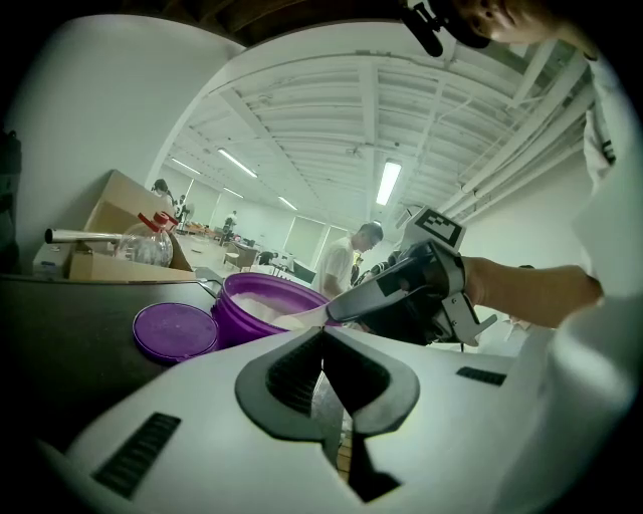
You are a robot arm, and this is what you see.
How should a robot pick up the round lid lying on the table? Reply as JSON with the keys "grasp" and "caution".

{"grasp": "pinch the lid by its rim", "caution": "avoid bumping the open tub beside it"}

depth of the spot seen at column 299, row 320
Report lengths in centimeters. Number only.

15

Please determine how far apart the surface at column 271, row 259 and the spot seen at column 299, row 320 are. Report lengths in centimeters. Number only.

471

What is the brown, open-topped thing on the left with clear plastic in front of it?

A cardboard box

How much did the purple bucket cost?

Can't tell from the photo

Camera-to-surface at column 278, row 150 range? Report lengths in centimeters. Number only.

240

